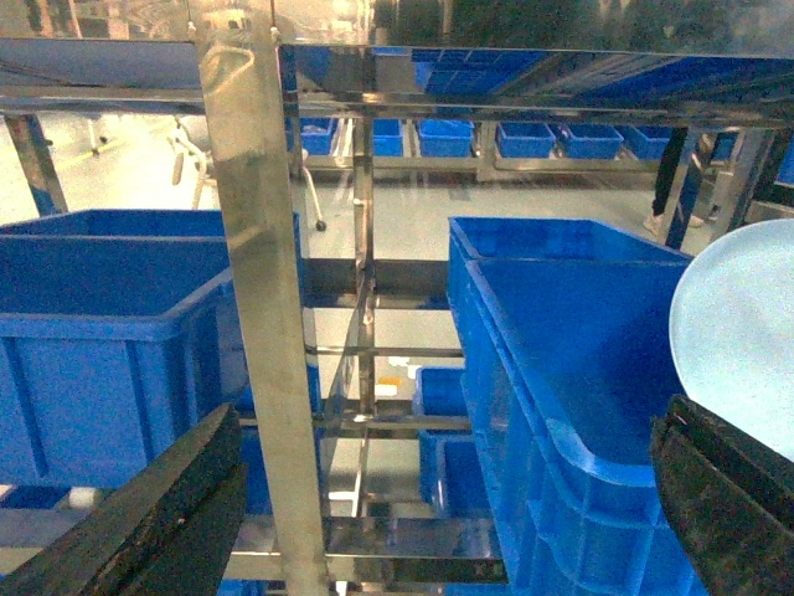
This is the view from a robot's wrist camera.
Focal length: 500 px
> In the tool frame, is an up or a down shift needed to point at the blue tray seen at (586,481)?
down
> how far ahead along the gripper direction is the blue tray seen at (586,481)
~9.2 cm
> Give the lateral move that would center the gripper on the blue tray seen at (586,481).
7.9 cm to the right
